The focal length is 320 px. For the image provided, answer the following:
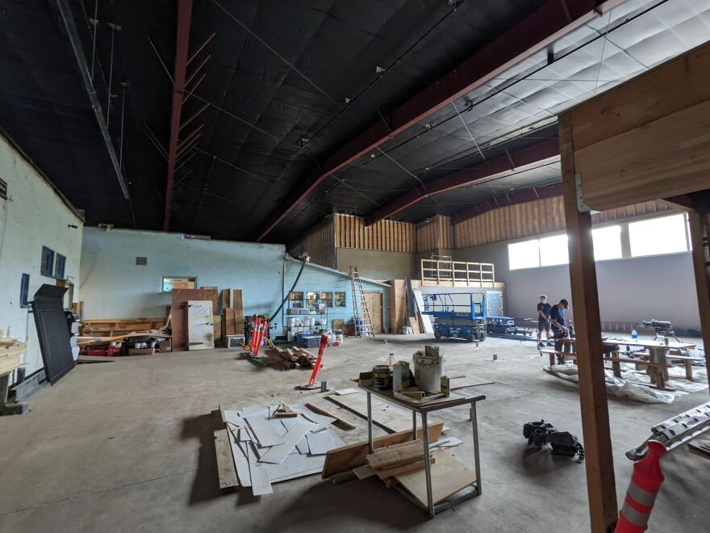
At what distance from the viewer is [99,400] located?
4.71 meters

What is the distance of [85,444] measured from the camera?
3.23 metres

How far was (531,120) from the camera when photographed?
840 centimetres

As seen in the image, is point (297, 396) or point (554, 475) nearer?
point (554, 475)

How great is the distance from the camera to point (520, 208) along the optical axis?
15.8 meters

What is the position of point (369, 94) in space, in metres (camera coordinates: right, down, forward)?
(0.31, -3.76, 6.93)

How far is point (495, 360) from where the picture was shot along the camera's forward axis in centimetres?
745

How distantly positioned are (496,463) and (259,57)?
674 centimetres

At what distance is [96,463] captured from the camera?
2.84m

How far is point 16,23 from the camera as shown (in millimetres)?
4281

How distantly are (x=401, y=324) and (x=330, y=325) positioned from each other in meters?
3.34

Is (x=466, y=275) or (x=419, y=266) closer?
(x=466, y=275)

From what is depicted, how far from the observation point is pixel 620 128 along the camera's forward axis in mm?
1741

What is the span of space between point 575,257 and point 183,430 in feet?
13.6

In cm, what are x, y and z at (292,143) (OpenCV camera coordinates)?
(-171, -337, 866)

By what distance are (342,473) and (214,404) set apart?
2711 millimetres

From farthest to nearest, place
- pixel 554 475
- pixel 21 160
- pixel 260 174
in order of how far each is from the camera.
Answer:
pixel 260 174 > pixel 21 160 > pixel 554 475

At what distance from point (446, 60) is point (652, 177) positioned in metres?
5.65

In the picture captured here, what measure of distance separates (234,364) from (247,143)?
5.67 m

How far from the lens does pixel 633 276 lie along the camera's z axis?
40.9 ft

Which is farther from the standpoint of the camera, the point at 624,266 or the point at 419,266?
the point at 419,266

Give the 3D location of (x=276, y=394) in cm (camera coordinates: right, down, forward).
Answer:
(-124, 202, 500)

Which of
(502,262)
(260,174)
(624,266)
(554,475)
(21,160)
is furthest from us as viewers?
(502,262)
